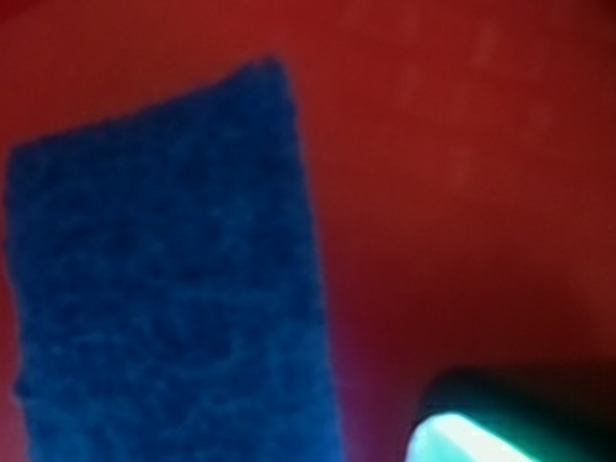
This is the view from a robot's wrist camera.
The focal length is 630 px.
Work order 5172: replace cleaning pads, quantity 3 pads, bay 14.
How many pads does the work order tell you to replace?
3 pads
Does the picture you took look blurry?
Yes, it does.
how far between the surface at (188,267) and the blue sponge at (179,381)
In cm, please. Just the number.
1.1
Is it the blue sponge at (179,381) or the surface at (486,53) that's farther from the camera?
surface at (486,53)
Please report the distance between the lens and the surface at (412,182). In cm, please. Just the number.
8.0
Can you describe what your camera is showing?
A blurry close-up of a blue, fuzzy-textured piece with straight sides on a red surface, with something dark and a bright teal glow at the lower right.
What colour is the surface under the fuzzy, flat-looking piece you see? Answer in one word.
Red
